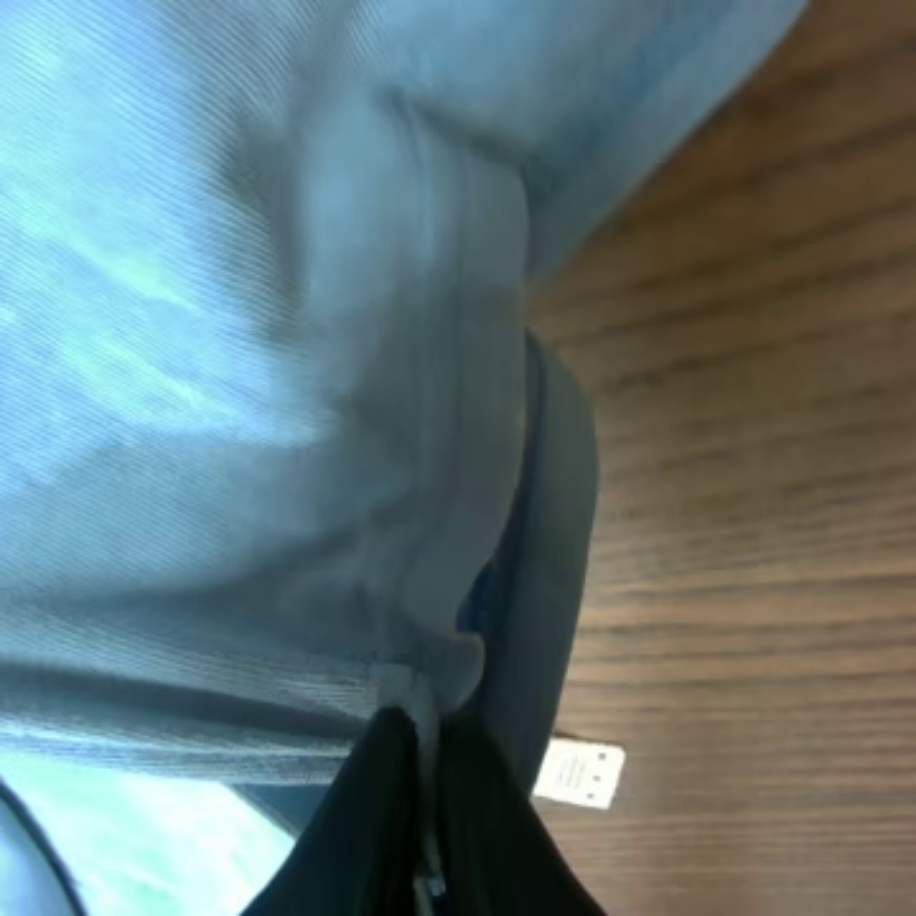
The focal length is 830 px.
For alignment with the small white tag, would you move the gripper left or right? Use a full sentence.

With respect to the fingers, the small white tag is located on the right.

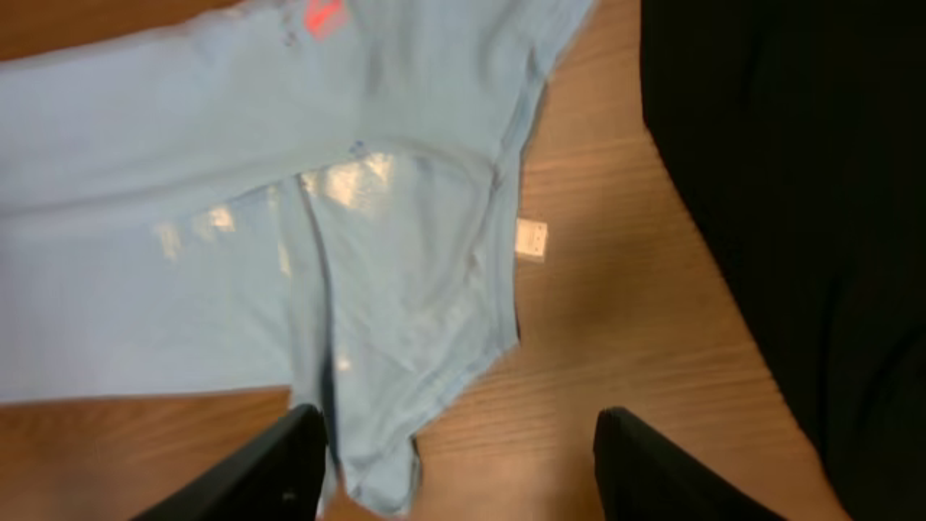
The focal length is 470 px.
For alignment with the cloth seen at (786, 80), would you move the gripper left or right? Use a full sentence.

With respect to the fingers, the cloth seen at (786, 80) is located on the right.

